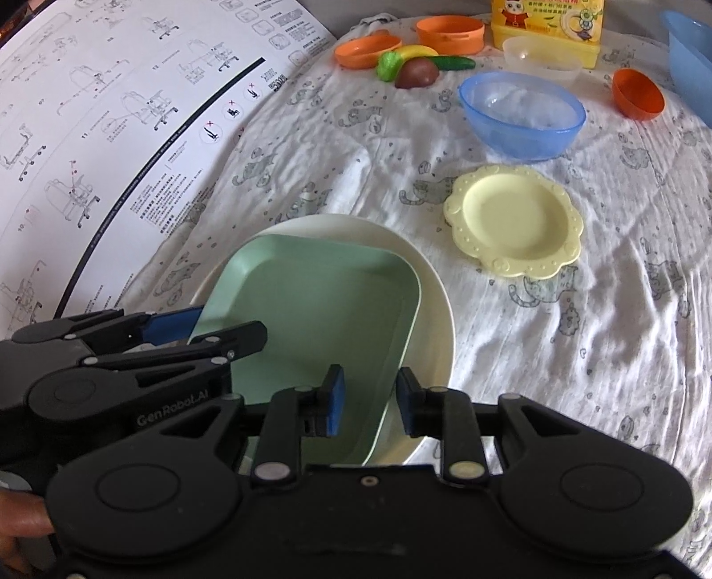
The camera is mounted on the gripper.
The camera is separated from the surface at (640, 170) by 20.7 cm.
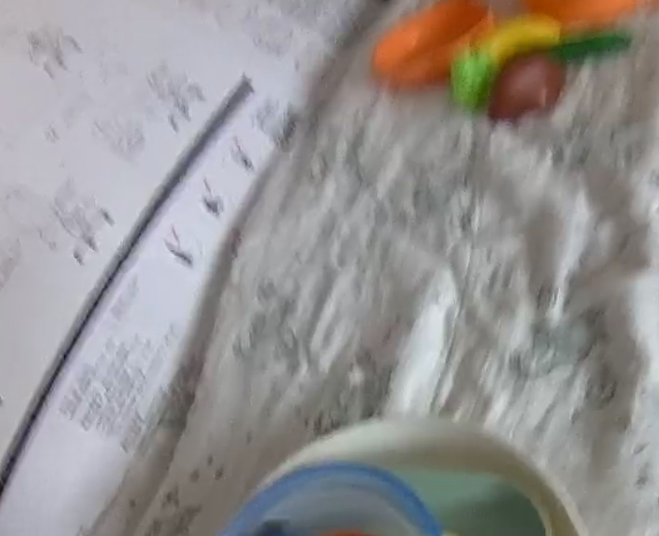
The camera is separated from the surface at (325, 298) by 39.9 cm.
